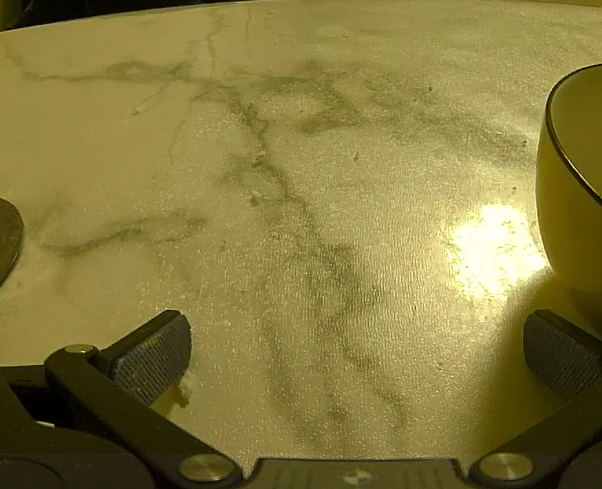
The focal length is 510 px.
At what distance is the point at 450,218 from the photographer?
7.74 inches

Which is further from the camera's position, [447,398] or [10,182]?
[10,182]

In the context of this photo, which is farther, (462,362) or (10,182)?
(10,182)

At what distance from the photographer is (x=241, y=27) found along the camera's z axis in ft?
1.176

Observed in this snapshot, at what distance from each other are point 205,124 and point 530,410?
0.677ft

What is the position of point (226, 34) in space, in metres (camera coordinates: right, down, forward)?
(-0.058, -0.152, 0.351)

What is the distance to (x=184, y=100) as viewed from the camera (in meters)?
0.282

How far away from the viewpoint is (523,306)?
6.39 inches

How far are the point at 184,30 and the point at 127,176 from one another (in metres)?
0.186

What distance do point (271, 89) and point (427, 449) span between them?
21.6 centimetres

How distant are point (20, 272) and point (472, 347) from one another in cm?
17.5

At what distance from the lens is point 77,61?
0.339 meters

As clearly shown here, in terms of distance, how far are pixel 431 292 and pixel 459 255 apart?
22 millimetres

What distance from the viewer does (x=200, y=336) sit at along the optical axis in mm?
165

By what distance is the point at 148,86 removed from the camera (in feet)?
0.982

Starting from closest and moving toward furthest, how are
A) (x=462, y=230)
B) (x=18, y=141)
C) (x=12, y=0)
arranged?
(x=462, y=230) < (x=18, y=141) < (x=12, y=0)

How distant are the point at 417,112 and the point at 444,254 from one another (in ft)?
0.341

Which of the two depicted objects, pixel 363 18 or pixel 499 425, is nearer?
pixel 499 425

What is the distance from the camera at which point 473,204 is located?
202 millimetres

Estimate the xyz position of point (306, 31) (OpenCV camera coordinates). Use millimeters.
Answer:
(2, -152, 346)

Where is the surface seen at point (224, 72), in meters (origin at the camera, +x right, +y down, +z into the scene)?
(-0.049, -0.106, 0.305)

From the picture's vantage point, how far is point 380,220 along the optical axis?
0.200 meters

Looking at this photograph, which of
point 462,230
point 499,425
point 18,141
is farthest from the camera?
point 18,141
